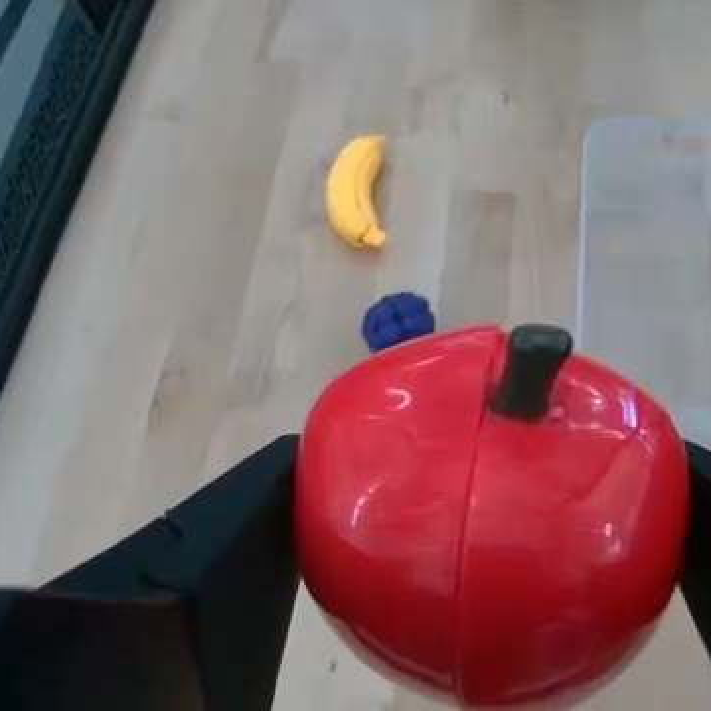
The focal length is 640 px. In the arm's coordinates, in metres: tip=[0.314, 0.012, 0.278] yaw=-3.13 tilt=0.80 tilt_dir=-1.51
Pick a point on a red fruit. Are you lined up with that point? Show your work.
Red fruit: pixel (488, 516)
Spot straight below the gripper: (496, 473)
Offset right in the image ≈ -0.002 m
Offset up in the image ≈ -0.015 m
Image right, in the arm's axes = (cos(yaw), sin(yaw)) = (cos(-3.13), sin(-3.13)) = (-1.000, -0.012)
Image up, in the arm's axes = (-sin(yaw), cos(yaw)) = (0.012, -1.000)
Move = offset right × image right + offset up × image up = -0.002 × (-1.000, -0.012) + (-0.015) × (0.012, -1.000) = (0.002, 0.015) m
Goal = tip + move = (0.314, 0.012) + (0.002, 0.015) = (0.316, 0.027) m
Length of the move = √(0.002² + 0.015²) = 0.015 m
Lined up (within 0.02 m)? 0.015 < 0.02, so yes
